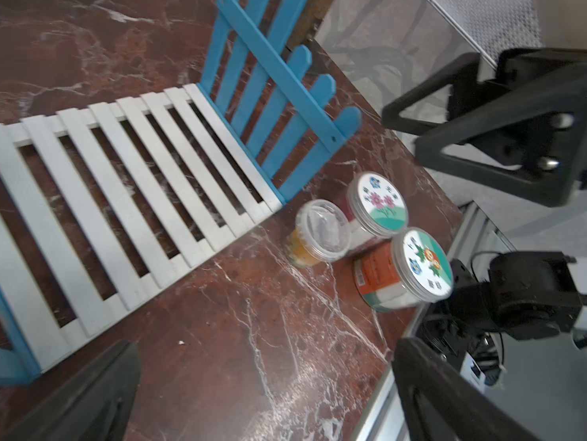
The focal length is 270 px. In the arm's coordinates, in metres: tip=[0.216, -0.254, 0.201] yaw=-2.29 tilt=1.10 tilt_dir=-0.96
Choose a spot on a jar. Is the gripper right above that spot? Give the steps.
Jar: at (403, 275)
Spot straight below the gripper: (178, 373)
Offset right in the picture ≈ 0.226 m
Offset up in the picture ≈ 0.091 m
Picture right, in the arm's axes = (cos(yaw), sin(yaw)) = (cos(-2.29), sin(-2.29)) = (-0.659, -0.752)
Picture up, in the arm's axes = (-sin(yaw), cos(yaw)) = (0.752, -0.659)
Move = offset right × picture right + offset up × picture up = 0.226 × (-0.659, -0.752) + 0.091 × (0.752, -0.659) = (-0.081, -0.230) m
New position = tip + move = (0.216, -0.254) + (-0.081, -0.230) = (0.135, -0.484) m
Distance to move = √((-0.081)² + (-0.230)²) = 0.244 m
Lined up (within 0.02 m)? 0.244 ≥ 0.02, so no
